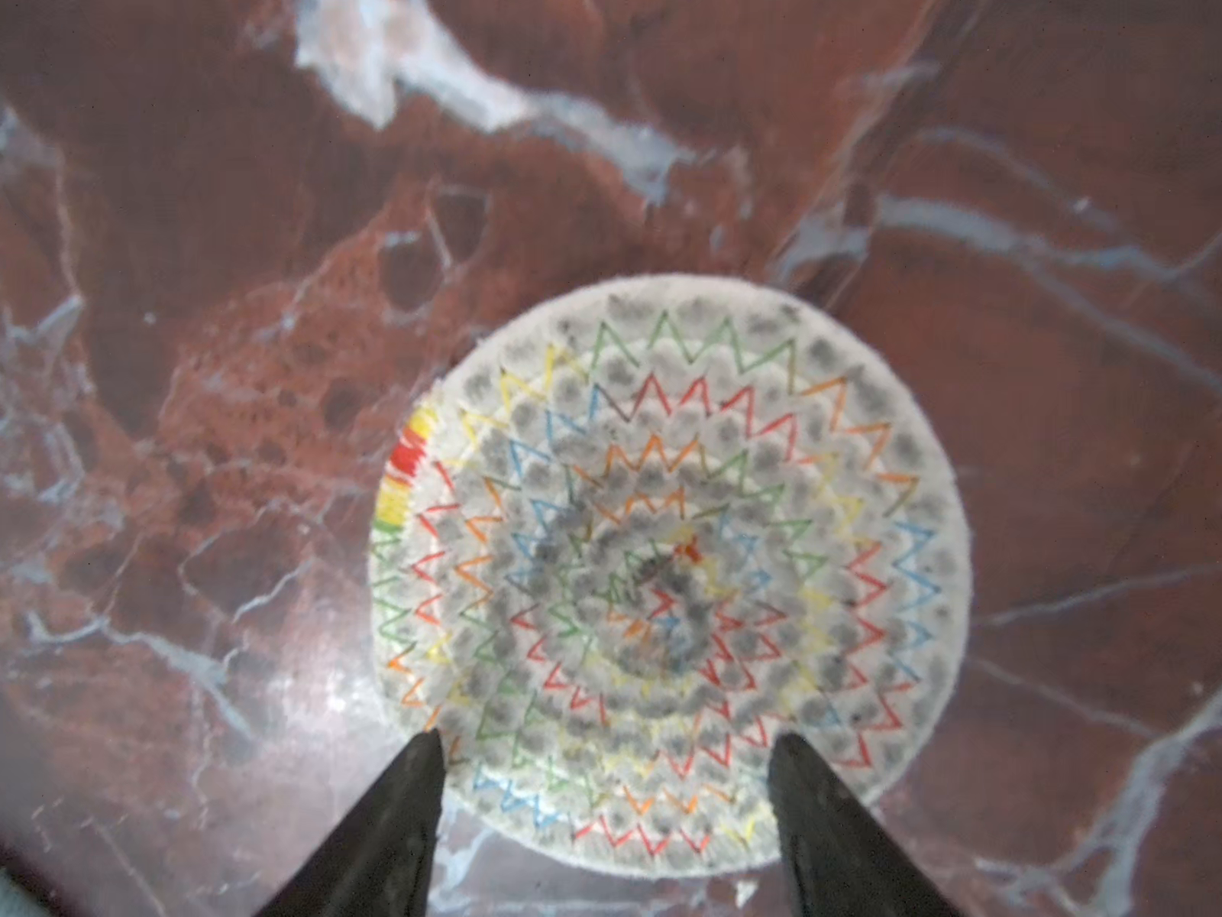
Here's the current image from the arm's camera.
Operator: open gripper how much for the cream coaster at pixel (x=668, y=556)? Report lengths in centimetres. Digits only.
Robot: 9.9
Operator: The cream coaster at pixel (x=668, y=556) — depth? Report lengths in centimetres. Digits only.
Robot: 8.7
